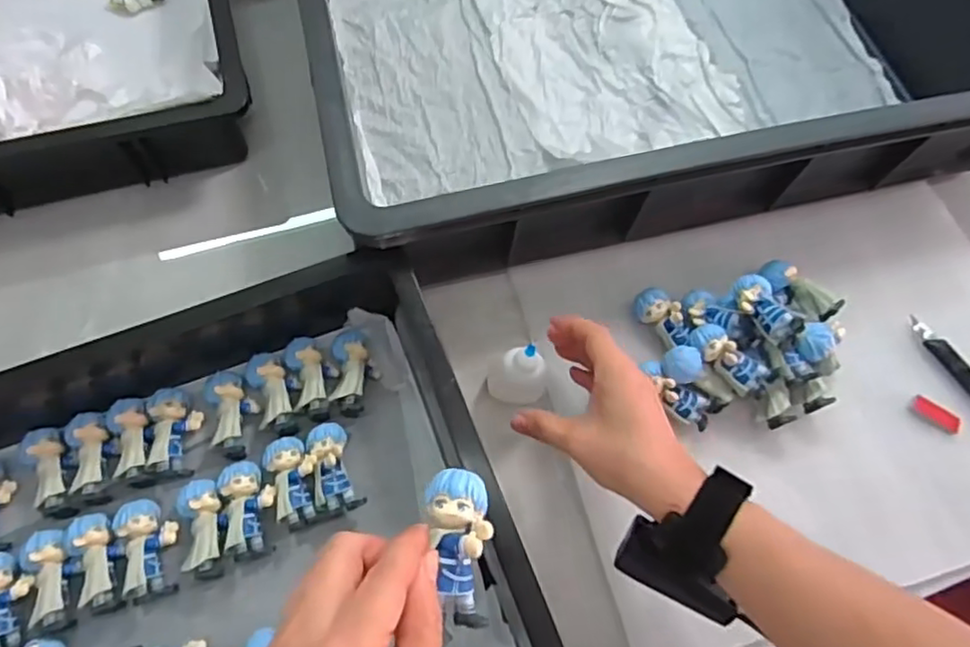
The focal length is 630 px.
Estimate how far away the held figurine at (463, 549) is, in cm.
27.5
